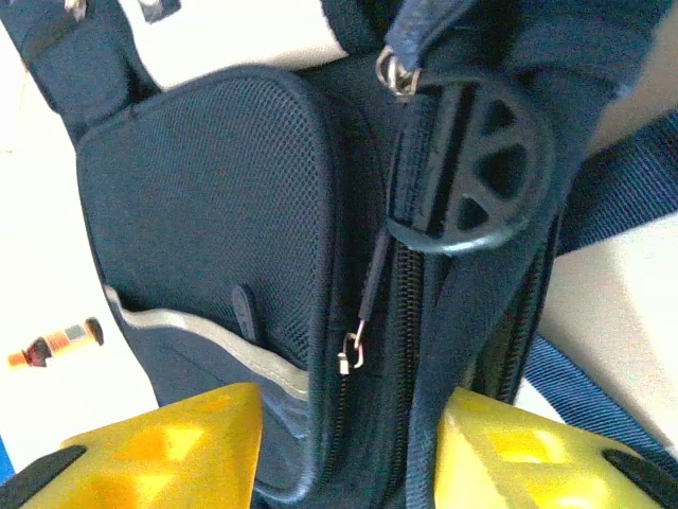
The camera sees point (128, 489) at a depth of 6 cm.
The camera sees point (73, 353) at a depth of 53 cm.
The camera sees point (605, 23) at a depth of 7 cm.
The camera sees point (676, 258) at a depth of 12 cm.
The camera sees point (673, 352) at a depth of 12 cm.
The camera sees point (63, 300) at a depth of 65 cm.
